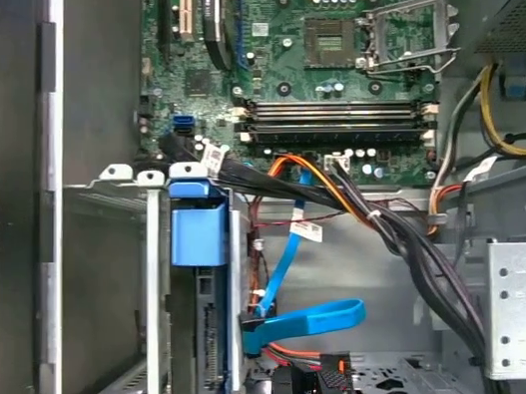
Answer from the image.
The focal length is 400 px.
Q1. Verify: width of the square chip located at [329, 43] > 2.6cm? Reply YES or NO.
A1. YES

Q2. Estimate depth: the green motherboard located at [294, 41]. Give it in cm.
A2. approximately 32.7cm

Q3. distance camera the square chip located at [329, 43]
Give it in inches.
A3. approximately 12.8in

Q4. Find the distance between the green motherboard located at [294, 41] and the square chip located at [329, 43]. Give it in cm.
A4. approximately 2.9cm

